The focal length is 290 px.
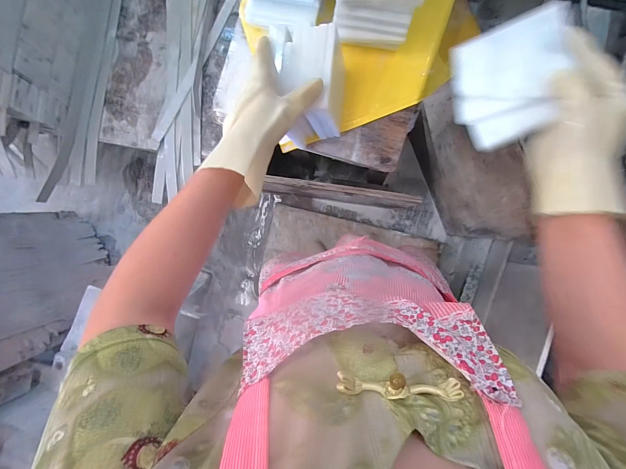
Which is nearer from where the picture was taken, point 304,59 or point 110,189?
point 304,59

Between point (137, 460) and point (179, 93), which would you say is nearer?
point (137, 460)

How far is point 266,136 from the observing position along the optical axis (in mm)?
294

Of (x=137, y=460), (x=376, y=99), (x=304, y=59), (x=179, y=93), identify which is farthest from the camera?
(x=179, y=93)

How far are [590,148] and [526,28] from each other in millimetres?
152

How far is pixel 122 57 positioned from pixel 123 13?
6.87 inches

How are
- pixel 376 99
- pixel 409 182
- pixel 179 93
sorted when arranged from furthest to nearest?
1. pixel 409 182
2. pixel 179 93
3. pixel 376 99

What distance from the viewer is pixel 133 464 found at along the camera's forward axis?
14.9 cm

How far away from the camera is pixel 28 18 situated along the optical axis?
0.915 meters

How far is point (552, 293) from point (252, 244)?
3.626 feet

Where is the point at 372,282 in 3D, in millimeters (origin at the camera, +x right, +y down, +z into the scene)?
(71, 57, 347)

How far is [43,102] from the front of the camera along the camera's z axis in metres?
1.012

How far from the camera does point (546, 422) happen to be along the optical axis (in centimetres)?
16.2

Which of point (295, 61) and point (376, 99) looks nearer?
point (295, 61)

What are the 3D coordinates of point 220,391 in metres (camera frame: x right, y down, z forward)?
(-0.064, 0.108, 0.199)

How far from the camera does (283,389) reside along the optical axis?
0.164 meters

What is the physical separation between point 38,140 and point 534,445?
1.583 metres

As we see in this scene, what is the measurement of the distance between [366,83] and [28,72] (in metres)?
1.180

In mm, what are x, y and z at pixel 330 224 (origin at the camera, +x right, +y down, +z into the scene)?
(74, -43, 1198)

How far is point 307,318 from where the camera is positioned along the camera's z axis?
204 mm

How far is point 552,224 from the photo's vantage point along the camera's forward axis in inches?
11.69

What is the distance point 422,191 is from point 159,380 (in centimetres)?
114.8

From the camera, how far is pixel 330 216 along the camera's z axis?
119.7cm
